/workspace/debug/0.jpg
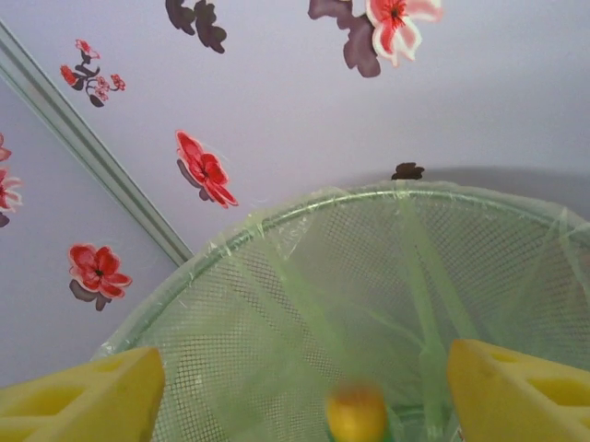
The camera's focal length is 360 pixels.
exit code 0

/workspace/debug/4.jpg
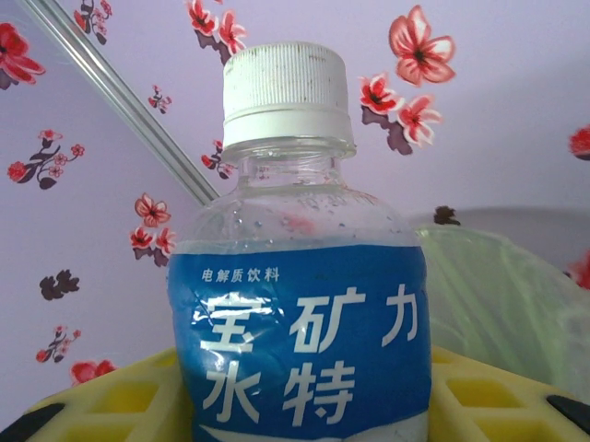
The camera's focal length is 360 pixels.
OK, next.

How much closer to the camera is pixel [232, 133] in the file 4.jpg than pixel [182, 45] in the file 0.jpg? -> 24.7 cm.
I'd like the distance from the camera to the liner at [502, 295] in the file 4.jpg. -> 30.5 cm.
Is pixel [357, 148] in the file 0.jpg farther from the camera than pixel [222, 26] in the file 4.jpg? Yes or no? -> No.
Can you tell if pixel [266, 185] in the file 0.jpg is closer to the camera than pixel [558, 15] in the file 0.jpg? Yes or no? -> No.
